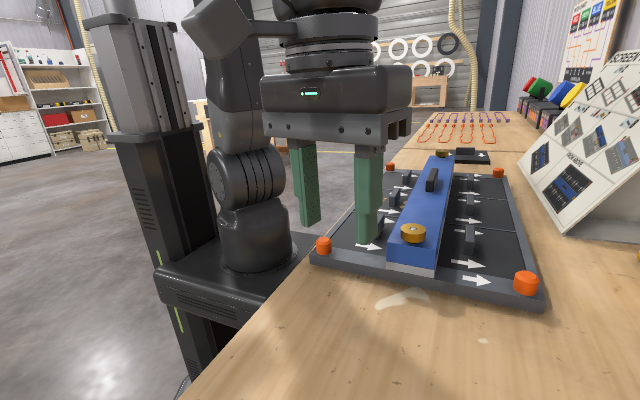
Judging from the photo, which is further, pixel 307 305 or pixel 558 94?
pixel 558 94

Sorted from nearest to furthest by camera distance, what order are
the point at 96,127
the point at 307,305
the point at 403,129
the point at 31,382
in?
the point at 403,129, the point at 307,305, the point at 31,382, the point at 96,127

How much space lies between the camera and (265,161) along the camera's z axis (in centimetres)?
54.1

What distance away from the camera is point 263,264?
575mm

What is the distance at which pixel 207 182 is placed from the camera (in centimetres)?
70.2

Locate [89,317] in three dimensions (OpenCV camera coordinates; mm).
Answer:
(-1206, 615, 1562)

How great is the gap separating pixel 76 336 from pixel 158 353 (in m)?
0.482

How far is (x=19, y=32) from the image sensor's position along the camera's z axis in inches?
231.34

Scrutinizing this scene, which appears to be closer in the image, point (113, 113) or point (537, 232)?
point (537, 232)

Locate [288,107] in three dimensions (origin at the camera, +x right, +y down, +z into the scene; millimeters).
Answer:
(-24, -70, 225)

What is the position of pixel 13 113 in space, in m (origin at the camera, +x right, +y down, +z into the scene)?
(-5.573, -1.573, 5.429)

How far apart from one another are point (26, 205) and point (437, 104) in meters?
9.297

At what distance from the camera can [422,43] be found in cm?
915.0

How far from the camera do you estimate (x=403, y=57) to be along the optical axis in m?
9.510

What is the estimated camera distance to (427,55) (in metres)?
9.209

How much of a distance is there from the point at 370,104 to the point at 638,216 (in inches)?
22.71

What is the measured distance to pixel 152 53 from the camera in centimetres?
55.5

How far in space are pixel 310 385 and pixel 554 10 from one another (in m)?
2.572

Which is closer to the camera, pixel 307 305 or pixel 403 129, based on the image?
pixel 403 129

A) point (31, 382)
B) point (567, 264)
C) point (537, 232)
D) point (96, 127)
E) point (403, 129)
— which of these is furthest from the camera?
point (96, 127)

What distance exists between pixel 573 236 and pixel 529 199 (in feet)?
0.518

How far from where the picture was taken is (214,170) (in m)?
0.536

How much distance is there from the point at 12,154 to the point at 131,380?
6.668 m
